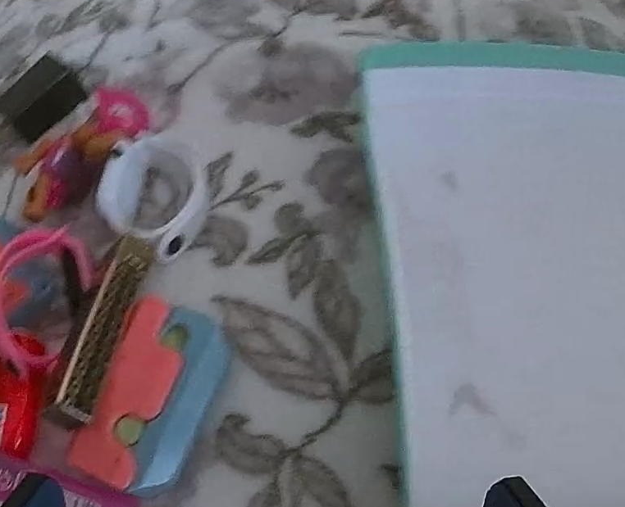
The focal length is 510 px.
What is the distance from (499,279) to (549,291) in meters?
0.021

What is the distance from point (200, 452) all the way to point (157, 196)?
0.410 feet

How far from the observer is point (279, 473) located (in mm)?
161

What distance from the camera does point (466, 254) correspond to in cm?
19.6

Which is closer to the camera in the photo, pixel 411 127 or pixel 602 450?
pixel 602 450

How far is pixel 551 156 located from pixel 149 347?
195mm

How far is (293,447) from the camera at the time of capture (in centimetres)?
16.6

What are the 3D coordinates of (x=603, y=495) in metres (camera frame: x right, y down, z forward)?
(0.105, 0.080, 0.141)

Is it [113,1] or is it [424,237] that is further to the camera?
[113,1]

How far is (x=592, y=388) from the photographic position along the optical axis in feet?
0.530

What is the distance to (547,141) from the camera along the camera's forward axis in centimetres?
22.3

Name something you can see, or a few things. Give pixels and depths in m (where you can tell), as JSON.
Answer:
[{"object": "teal-rimmed white tray", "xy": [573, 69], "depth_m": 0.227}, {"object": "white band", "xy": [155, 192]}]

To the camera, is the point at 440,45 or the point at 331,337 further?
the point at 440,45

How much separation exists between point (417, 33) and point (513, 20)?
66 mm

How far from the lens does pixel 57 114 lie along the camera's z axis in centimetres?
27.8

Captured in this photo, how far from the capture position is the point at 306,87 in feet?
0.857

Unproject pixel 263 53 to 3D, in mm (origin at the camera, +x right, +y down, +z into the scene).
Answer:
(-25, -113, 267)

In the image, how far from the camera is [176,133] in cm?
25.8
